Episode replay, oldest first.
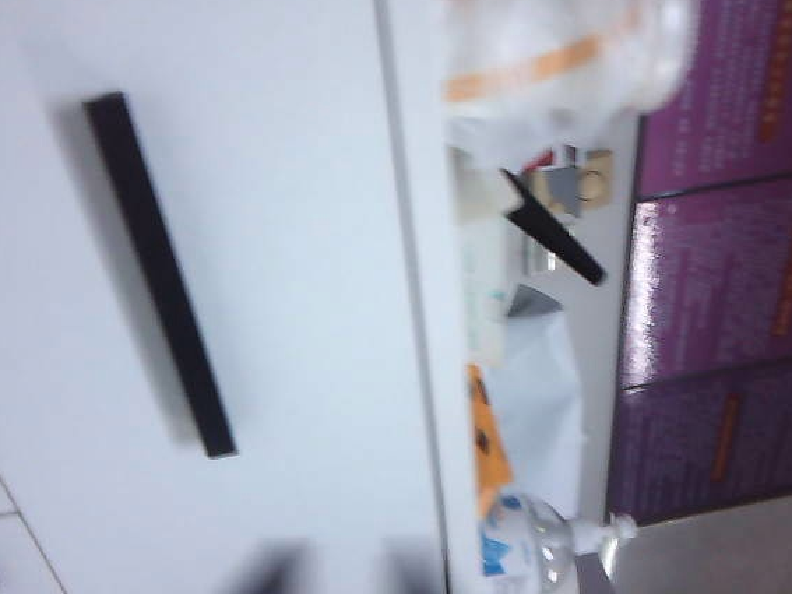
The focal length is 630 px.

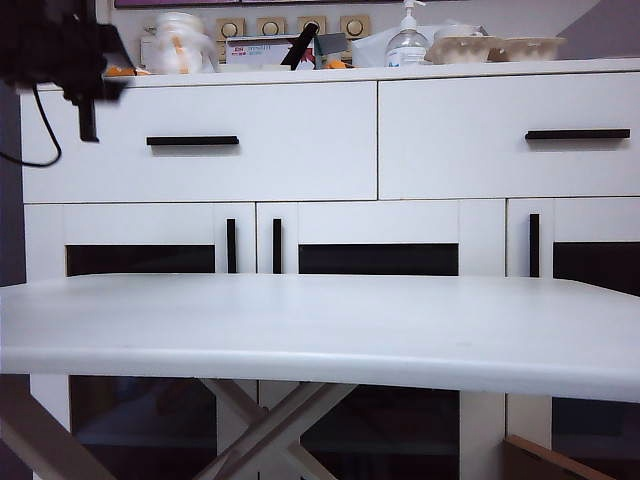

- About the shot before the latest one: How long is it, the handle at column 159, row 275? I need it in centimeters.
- Estimated 15.0 centimetres.
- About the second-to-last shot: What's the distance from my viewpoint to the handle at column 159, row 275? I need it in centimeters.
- Looks like 23.3 centimetres.
